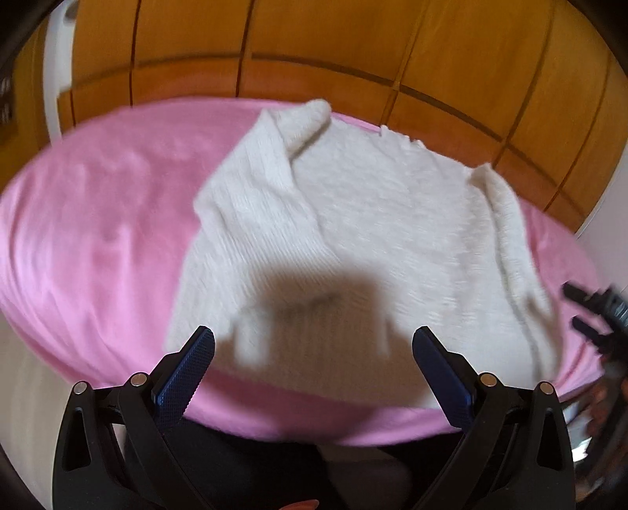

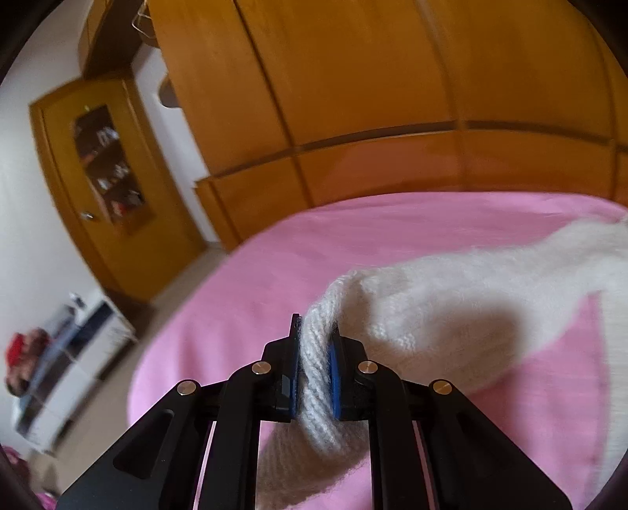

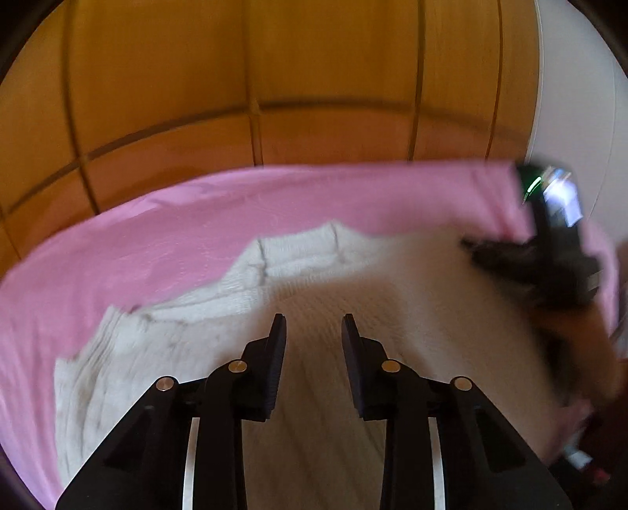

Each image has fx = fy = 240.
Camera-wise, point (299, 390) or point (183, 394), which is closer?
point (183, 394)
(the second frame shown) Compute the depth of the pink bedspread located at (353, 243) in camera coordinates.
about 0.346 meters
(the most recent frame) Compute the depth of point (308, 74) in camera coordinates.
about 0.360 meters
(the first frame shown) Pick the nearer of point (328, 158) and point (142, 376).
point (142, 376)
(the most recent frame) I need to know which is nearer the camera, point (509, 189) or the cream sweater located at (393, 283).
the cream sweater located at (393, 283)
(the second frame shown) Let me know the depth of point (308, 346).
about 0.100 meters
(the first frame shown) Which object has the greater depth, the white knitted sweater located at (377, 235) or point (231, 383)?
the white knitted sweater located at (377, 235)
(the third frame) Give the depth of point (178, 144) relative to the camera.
about 0.354 meters
